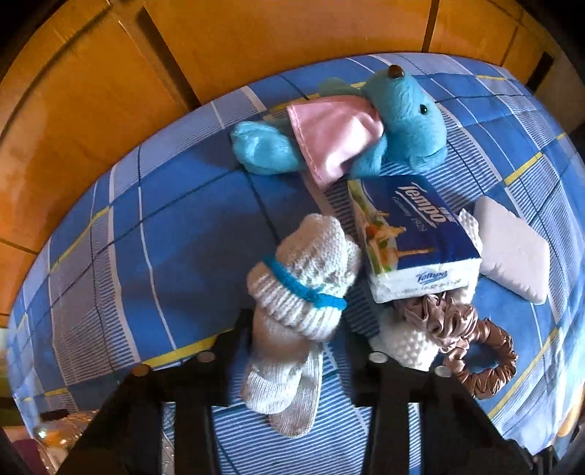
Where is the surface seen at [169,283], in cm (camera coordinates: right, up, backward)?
(-8.7, -2.0, -14.3)

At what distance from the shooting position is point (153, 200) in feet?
0.537

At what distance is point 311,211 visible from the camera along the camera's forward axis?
0.477 feet

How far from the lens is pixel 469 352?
110 millimetres

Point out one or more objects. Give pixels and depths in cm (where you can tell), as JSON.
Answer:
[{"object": "blue plush toy", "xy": [402, 109], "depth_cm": 9.9}, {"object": "blue checked bedspread", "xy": [164, 238], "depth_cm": 15.3}, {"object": "brown satin scrunchie", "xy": [490, 365]}, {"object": "tissue pack", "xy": [413, 238], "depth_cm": 8.7}]

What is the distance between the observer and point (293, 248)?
0.095 metres

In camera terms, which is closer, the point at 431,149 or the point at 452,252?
the point at 452,252

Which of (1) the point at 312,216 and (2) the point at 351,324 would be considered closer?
(1) the point at 312,216

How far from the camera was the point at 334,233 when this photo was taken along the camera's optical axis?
0.296 feet

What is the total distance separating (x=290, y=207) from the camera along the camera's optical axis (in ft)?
0.485

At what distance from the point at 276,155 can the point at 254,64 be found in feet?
0.548

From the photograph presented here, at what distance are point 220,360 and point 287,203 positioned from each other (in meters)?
0.108

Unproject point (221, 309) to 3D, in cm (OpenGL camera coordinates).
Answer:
(-4.4, -3.5, -13.6)

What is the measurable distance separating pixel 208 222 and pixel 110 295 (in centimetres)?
11.4

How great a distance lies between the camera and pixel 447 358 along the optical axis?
4.12 inches

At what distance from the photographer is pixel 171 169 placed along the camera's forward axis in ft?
0.557

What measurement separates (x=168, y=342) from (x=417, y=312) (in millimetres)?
156

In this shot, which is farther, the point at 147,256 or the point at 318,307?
the point at 147,256
